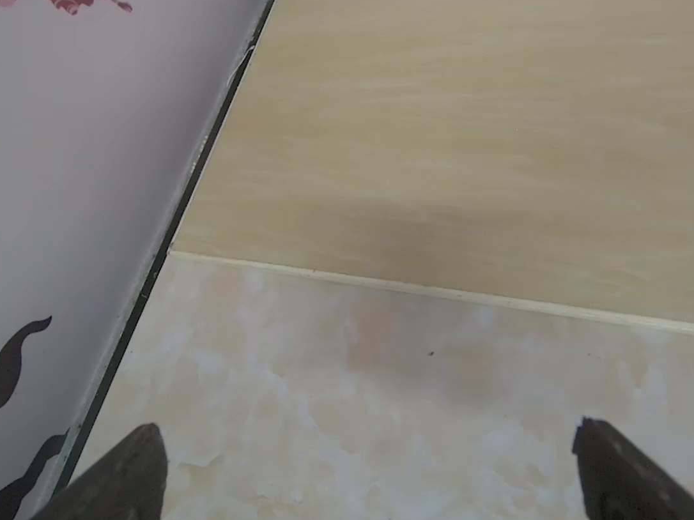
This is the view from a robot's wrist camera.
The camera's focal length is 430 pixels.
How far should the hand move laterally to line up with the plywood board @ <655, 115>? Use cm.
Probably 17.4 centimeters right.
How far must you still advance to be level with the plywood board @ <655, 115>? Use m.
Looks like 0.190 meters.
